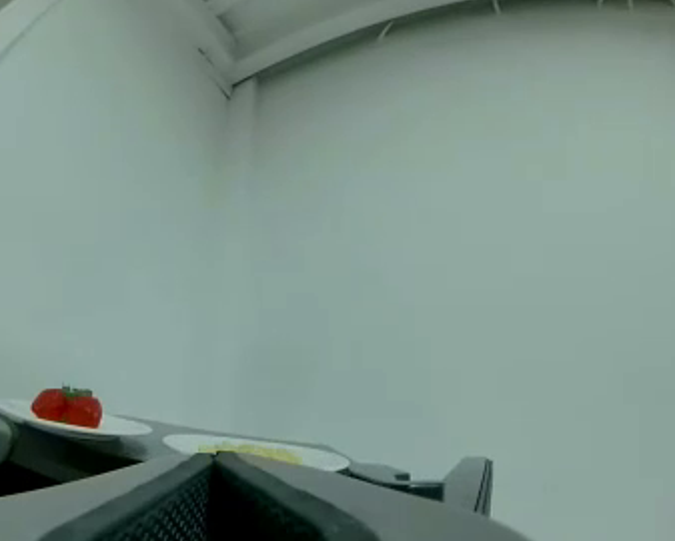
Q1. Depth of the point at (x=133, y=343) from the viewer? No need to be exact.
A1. Depth: 67 centimetres.

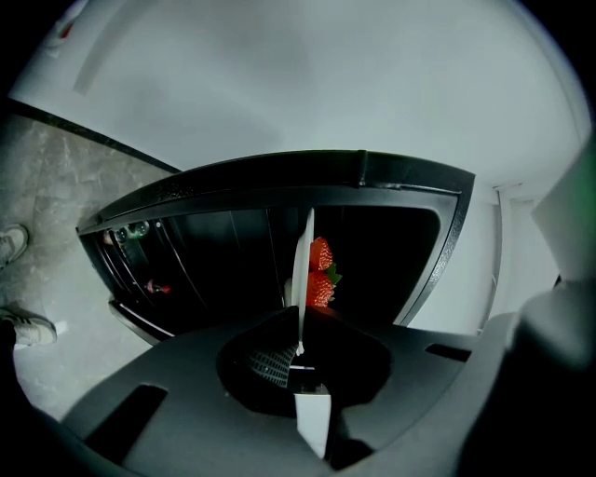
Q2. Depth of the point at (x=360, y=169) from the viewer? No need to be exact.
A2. Depth: 8 centimetres.

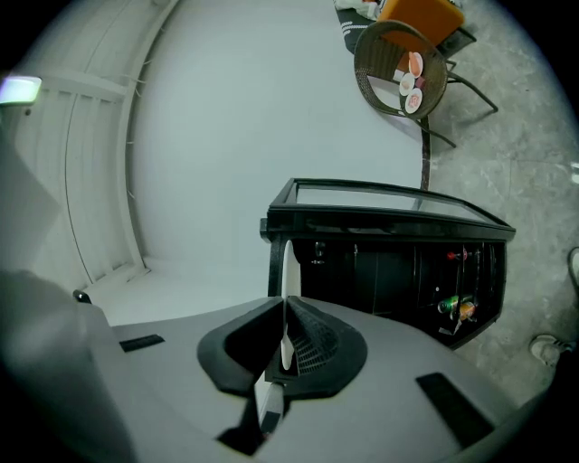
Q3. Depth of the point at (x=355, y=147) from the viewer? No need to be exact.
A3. Depth: 71 centimetres.

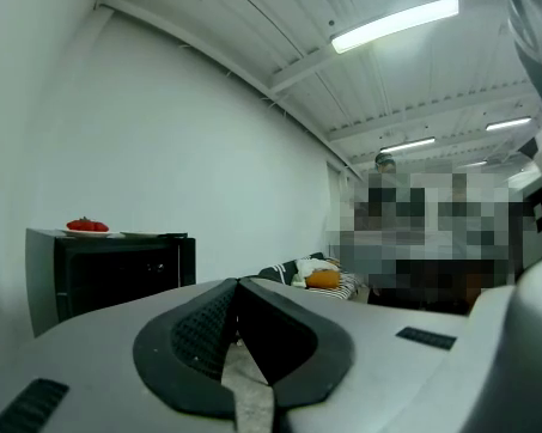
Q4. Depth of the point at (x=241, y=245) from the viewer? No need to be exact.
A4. Depth: 160 centimetres.

